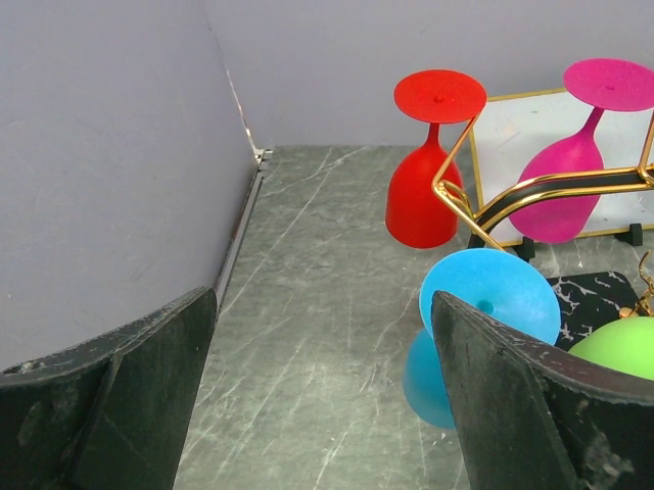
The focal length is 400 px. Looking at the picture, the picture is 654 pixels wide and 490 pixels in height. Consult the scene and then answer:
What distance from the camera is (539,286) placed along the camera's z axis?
22.2 cm

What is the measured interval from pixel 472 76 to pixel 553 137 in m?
0.155

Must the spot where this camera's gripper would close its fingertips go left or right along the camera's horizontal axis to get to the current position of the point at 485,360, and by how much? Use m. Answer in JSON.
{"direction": "right", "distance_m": 0.038}

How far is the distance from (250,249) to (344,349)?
0.227m

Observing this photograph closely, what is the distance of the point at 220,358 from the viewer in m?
0.537

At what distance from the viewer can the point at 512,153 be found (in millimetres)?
556

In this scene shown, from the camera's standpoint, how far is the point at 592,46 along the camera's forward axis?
1.816ft

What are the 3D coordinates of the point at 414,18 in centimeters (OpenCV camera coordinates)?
(12.4, -32.1, 55.7)

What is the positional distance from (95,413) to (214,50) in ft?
2.109

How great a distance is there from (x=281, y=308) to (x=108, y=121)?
315 mm

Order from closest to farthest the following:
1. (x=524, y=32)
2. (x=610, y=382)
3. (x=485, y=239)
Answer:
(x=610, y=382) < (x=485, y=239) < (x=524, y=32)

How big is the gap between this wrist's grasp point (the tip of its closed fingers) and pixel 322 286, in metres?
0.436

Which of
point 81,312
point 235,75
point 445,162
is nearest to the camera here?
point 445,162

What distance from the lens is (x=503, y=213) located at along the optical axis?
29.3 cm

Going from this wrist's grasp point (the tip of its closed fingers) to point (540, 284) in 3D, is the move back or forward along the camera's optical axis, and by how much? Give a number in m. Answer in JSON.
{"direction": "forward", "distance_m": 0.073}

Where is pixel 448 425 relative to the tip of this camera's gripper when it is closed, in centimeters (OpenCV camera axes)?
(9.6, 12.3, 16.7)

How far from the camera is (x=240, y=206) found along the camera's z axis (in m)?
0.735

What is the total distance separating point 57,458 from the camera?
0.066m

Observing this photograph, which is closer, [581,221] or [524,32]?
[581,221]

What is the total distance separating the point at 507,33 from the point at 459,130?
17.0 centimetres

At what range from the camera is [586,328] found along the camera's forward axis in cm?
48.1

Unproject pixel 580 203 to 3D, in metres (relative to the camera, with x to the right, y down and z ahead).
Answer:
(0.252, -0.043, 0.391)

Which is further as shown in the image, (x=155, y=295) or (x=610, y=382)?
(x=155, y=295)

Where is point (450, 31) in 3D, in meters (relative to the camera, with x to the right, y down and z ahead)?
(0.176, -0.308, 0.563)

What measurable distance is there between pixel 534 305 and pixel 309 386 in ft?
1.132

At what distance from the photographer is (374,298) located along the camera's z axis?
56.2 centimetres

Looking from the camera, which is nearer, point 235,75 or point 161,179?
point 161,179
